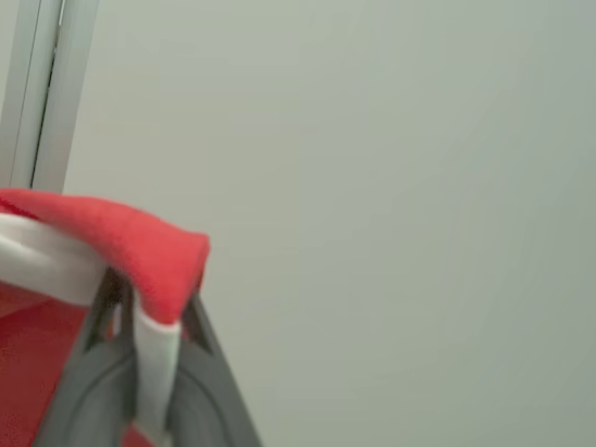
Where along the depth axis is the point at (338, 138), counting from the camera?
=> 56 centimeters from the camera.
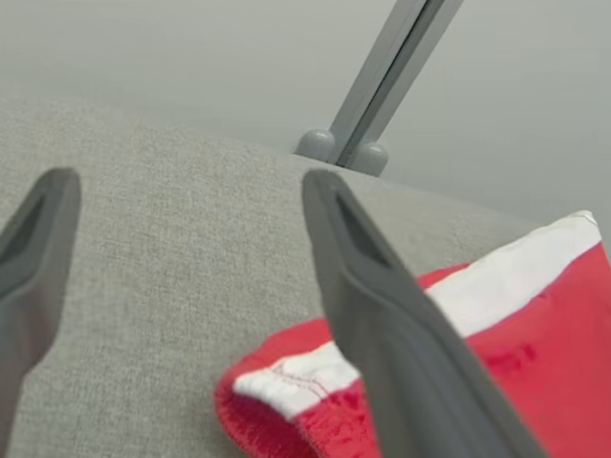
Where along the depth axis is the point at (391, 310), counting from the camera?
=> 8 centimeters from the camera.
